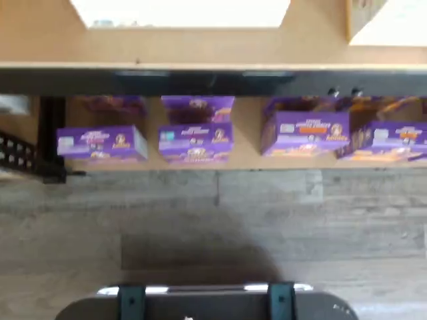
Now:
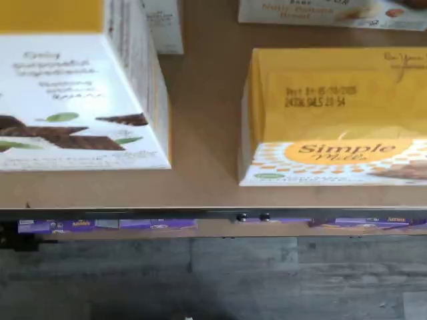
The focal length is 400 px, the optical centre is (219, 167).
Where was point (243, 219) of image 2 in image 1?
[335, 94]
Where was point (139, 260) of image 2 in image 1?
[167, 193]
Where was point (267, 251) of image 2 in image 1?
[293, 184]
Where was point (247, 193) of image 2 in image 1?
[355, 51]
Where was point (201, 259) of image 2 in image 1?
[228, 192]
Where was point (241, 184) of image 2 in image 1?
[353, 39]
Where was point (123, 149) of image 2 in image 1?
out of view
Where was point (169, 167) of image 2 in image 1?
[278, 25]
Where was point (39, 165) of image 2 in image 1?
[158, 10]
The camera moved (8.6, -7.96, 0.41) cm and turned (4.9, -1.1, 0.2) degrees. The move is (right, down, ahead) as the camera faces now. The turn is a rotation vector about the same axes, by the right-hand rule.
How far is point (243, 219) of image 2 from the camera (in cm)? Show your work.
Same point in image 1: (335, 94)
Lens distortion: small
With the camera's turn undone = (335, 94) rotated by (-4.9, 1.1, -0.2) degrees = (342, 128)
Shift in x = 342 - 243 = 99 px
Pixels from centre = 342 - 219 = 123 px
Depth = (focal length × move right - pixels from centre × move ahead) / shift = (400 × 8.6 - 123 × 0.41) / 99 = (3440 - 50.43) / 99 = 3389.57 / 99 = 34.2 cm
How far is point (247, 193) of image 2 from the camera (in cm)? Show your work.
Same point in image 1: (355, 51)
Lens distortion: small
With the camera's turn undone = (355, 51) rotated by (-4.9, 1.1, -0.2) degrees = (360, 86)
Shift in x = 360 - 247 = 113 px
Pixels from centre = 360 - 219 = 141 px
Depth = (focal length × move right - pixels from centre × move ahead) / shift = (400 × 8.6 - 141 × 0.41) / 113 = (3440 - 57.81) / 113 = 3382.19 / 113 = 29.9 cm
